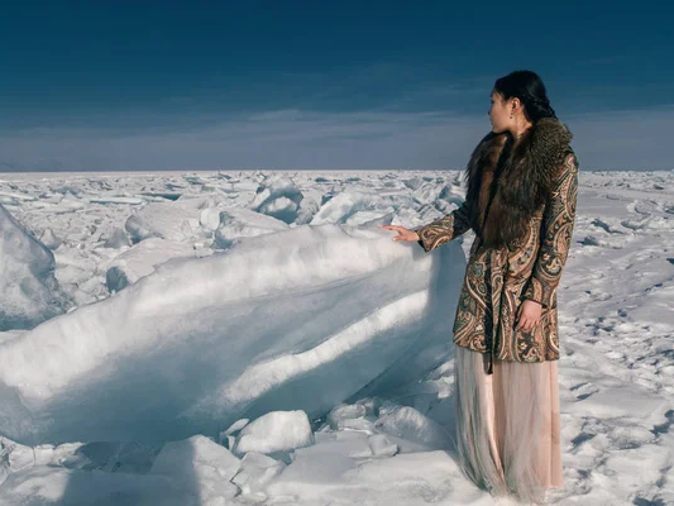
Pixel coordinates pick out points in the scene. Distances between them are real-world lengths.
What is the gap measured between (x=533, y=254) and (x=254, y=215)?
19.3 ft

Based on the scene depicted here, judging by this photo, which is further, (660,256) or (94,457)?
(660,256)

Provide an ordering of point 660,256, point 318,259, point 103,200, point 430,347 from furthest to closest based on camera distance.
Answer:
point 103,200 → point 660,256 → point 430,347 → point 318,259

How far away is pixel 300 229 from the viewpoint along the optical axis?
2.28 meters

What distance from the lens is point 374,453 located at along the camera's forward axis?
218 cm

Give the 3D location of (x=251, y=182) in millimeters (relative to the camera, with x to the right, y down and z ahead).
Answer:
(-3228, -2632, 20619)

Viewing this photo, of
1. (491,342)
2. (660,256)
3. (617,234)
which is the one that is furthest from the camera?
(617,234)

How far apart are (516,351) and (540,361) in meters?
0.08

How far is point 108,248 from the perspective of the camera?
285 inches

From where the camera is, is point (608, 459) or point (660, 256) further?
point (660, 256)

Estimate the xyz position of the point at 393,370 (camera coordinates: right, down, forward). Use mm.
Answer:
(289, 596, 2812)

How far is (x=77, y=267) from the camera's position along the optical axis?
591cm

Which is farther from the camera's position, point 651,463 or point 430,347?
point 430,347

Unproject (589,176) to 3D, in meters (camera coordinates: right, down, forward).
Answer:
(18.96, -5.74, 41.68)

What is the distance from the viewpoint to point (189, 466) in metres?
2.03

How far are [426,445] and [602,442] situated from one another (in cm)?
75

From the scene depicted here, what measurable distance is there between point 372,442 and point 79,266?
15.8 feet

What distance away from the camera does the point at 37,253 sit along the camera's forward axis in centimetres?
460

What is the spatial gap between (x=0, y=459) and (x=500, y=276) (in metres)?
2.26

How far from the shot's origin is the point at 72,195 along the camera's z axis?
1613cm

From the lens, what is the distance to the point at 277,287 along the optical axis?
2201 mm

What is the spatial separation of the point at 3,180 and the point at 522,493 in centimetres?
3946

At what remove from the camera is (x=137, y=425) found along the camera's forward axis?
231 cm
